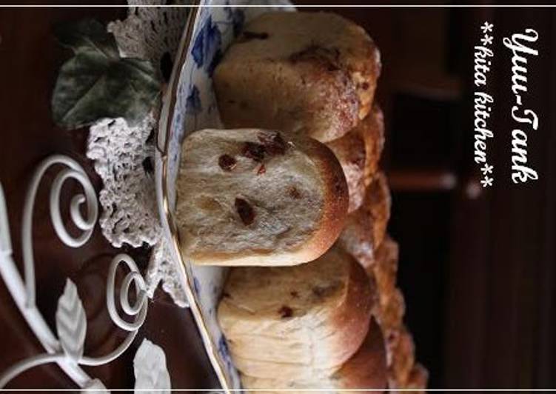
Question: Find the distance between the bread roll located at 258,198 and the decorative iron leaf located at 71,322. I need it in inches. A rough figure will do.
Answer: 5 in.

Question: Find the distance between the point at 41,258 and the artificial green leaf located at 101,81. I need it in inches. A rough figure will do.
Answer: 4 in.

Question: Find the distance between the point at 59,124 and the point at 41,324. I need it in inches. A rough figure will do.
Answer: 4 in.

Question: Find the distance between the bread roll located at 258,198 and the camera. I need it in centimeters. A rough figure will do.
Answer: 72 cm.

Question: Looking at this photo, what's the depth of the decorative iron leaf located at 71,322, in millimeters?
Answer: 644 mm.

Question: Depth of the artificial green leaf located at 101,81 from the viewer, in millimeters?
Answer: 671 mm.

